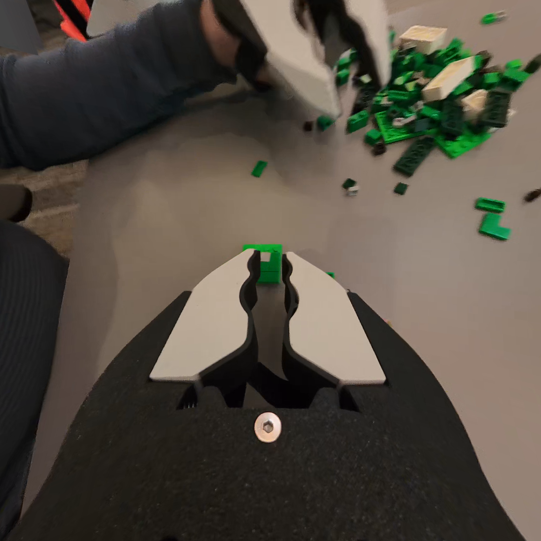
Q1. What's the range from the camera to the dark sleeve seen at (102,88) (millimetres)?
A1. 211mm

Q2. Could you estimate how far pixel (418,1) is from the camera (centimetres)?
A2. 23.6cm

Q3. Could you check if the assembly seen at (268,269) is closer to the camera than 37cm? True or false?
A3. True

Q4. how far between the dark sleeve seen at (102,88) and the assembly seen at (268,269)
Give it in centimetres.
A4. 23.1cm

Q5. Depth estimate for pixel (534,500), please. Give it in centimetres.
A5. 11.6cm

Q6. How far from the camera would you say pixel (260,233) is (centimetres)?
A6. 19.2cm

